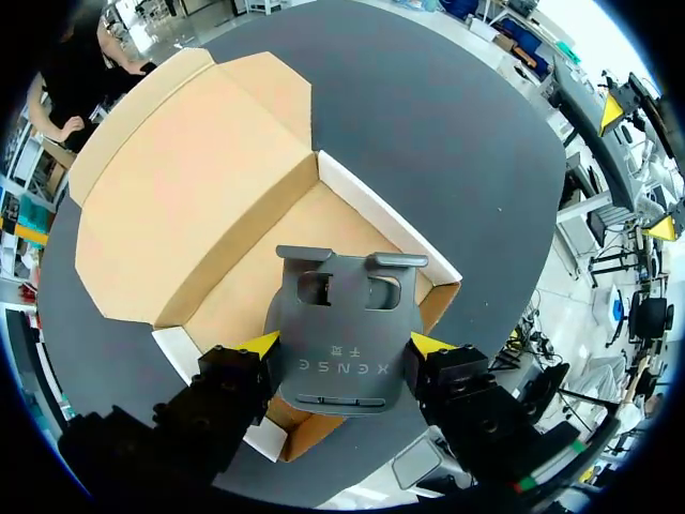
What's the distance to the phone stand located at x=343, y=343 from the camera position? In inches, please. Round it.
3 inches
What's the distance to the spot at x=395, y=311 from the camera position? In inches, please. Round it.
3 inches
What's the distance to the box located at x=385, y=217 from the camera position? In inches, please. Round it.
6 inches
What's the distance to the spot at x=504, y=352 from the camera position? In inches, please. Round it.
31 inches
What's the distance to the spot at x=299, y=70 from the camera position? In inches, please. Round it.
9 inches
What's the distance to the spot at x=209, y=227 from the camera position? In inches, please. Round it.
5 inches
